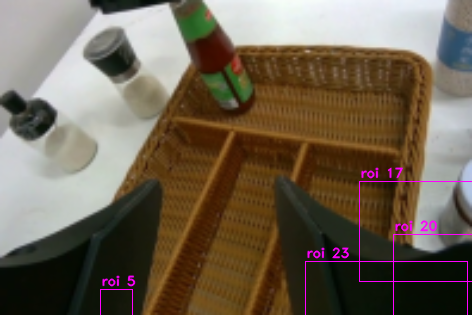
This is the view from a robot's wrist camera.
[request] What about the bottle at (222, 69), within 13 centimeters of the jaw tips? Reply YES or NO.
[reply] NO
